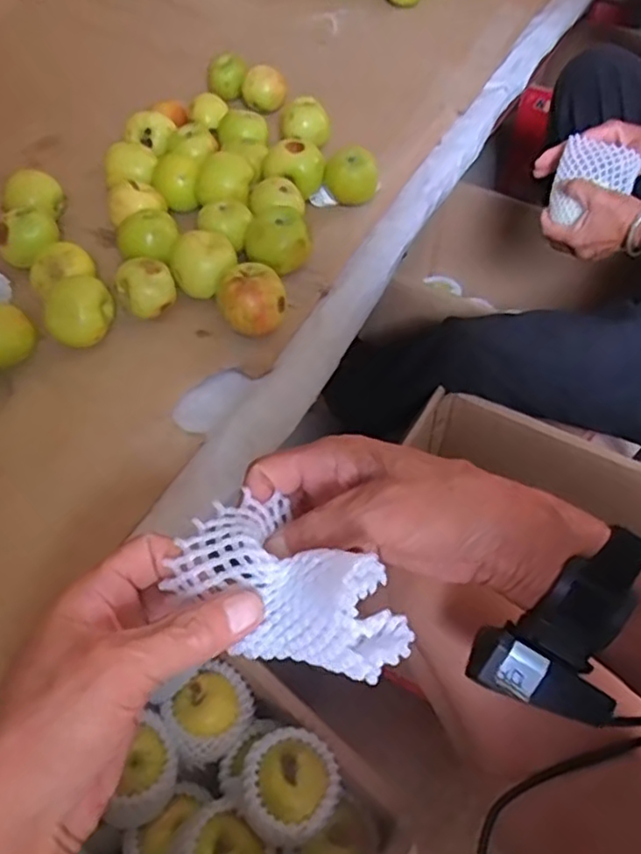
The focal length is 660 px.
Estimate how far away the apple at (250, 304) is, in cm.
58.4
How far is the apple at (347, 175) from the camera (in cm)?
70.8
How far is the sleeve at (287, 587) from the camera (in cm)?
29.2
